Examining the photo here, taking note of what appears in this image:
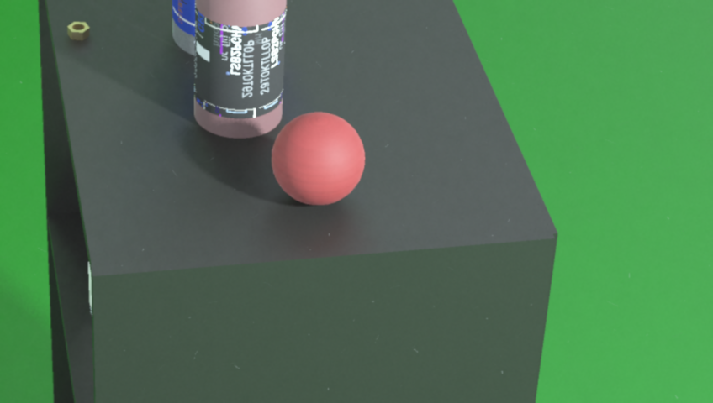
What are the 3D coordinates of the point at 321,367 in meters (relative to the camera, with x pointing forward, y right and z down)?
(1.357, -0.022, 0.102)

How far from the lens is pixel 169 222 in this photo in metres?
1.326

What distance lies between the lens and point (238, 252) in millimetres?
1307

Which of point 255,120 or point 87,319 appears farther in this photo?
point 87,319

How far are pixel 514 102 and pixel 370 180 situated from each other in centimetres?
142.2

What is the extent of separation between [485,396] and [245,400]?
155 mm

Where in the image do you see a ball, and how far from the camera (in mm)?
(318,158), 1311 mm

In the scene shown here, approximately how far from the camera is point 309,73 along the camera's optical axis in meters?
1.468

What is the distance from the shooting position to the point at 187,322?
1.315 meters

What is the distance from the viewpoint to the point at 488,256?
4.368 ft

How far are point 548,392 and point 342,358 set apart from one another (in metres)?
1.002

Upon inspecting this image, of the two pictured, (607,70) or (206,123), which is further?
(607,70)

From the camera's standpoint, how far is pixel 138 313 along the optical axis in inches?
51.31

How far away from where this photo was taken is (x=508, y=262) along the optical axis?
52.64 inches

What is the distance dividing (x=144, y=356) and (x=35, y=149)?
1.350m

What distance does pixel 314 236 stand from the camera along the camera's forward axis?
132.3cm

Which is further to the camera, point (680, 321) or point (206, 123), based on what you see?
point (680, 321)

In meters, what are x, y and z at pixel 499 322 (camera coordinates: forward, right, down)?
(1.365, 0.088, 0.075)
